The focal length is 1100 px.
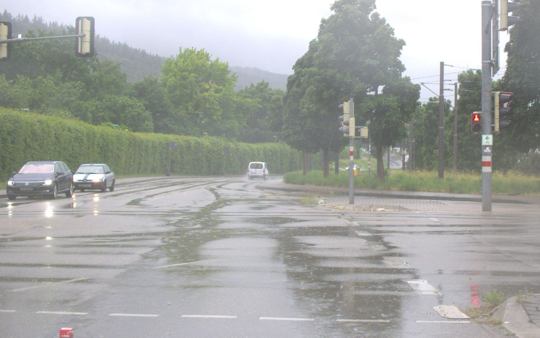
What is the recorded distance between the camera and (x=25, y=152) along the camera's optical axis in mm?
57427

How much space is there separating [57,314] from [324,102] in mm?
43527

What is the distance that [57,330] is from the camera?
30.9 feet

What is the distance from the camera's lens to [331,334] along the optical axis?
9.26 m

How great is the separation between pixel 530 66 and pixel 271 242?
94.5 feet

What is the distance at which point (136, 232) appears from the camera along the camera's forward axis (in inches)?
841

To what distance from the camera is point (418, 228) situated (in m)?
22.8

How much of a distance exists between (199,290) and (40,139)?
165ft

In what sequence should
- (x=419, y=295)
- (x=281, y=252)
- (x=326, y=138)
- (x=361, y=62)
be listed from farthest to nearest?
(x=326, y=138)
(x=361, y=62)
(x=281, y=252)
(x=419, y=295)

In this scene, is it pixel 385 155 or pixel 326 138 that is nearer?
pixel 385 155

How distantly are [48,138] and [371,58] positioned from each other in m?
20.8

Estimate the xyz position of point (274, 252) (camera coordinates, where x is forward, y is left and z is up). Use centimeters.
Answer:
(1705, -7, -129)

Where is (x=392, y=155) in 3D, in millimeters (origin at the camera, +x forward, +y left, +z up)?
(55091, -6160, 680)

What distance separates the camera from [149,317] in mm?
10203

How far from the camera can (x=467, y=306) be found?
10.9 m

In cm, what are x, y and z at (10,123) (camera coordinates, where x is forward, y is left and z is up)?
(5511, 1301, 225)

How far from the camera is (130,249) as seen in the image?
57.0 feet

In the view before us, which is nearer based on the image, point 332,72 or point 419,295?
point 419,295

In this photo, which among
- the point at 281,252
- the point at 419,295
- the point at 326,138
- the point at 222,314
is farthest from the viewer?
the point at 326,138

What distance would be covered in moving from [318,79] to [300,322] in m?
43.8

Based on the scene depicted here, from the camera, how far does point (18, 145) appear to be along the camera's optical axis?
184 feet

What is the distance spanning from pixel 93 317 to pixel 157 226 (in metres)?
13.0

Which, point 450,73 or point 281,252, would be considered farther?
point 450,73
